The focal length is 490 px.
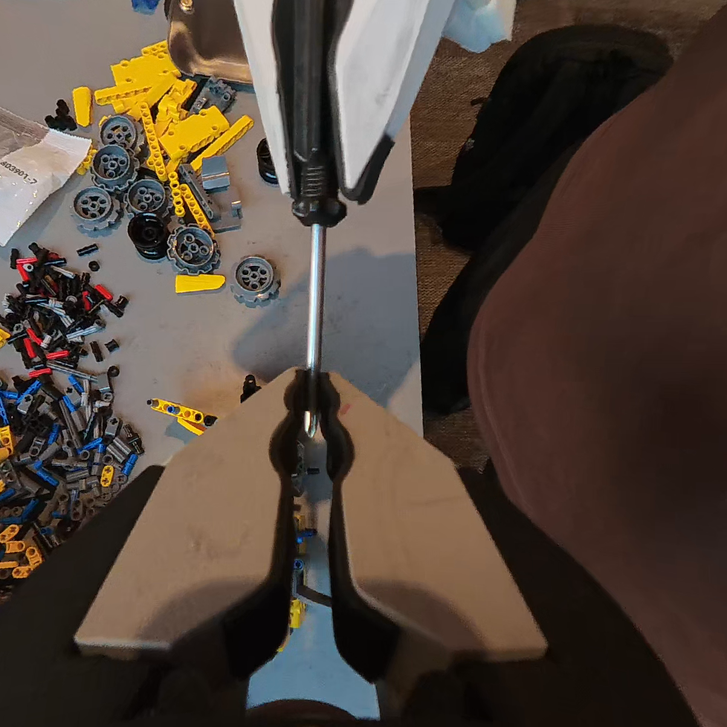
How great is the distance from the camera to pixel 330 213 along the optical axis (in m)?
0.126

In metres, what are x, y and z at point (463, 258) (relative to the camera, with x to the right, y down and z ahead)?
(0.224, -0.231, 1.221)

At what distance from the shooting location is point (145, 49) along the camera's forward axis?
44.4 centimetres

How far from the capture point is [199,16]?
1.484ft

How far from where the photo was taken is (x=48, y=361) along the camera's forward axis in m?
0.350

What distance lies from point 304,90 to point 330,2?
0.67 inches

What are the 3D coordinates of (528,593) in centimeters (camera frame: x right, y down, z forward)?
(2.4, 3.4, 7.0)

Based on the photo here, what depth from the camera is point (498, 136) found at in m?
0.991

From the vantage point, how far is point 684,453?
209 millimetres

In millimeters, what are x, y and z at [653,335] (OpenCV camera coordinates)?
(118, -9, 219)

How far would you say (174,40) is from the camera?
0.441 metres

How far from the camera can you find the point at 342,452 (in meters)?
0.100

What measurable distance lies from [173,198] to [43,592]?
15.35 inches

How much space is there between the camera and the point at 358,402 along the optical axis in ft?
0.377
